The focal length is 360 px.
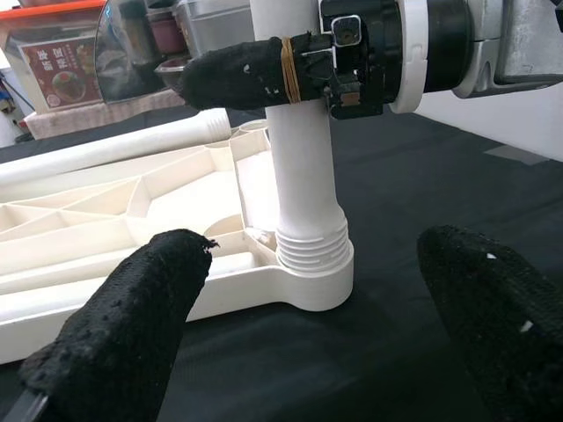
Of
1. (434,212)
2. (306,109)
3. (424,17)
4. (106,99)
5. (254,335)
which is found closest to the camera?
(424,17)

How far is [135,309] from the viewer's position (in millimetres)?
63

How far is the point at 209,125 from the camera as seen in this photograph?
1.489 feet

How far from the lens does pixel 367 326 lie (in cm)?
21.0

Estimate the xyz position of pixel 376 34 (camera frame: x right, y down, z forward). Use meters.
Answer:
(0.038, -0.075, 0.148)

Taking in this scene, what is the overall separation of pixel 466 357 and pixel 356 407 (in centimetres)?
11.5

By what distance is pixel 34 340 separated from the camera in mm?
214

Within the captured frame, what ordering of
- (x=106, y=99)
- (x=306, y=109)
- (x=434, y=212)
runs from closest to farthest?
1. (x=306, y=109)
2. (x=434, y=212)
3. (x=106, y=99)

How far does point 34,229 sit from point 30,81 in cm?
83.5

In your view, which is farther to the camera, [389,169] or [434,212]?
[389,169]

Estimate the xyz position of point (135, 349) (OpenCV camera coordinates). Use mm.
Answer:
(-27, 24, 62)

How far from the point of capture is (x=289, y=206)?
21.0 centimetres

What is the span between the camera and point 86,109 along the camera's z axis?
3.196 ft

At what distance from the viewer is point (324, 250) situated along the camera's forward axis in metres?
0.215

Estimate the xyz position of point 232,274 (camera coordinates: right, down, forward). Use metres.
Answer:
(-0.034, 0.040, 0.226)

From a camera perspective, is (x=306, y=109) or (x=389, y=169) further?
(x=389, y=169)

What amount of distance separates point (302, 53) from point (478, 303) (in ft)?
0.402

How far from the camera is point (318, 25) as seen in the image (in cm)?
16.2

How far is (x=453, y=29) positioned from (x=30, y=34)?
110.5 centimetres

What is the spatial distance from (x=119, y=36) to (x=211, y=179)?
0.777 metres

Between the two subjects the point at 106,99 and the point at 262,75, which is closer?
the point at 262,75

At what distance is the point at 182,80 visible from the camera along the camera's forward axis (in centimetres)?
16.8

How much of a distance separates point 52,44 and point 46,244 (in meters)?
0.873
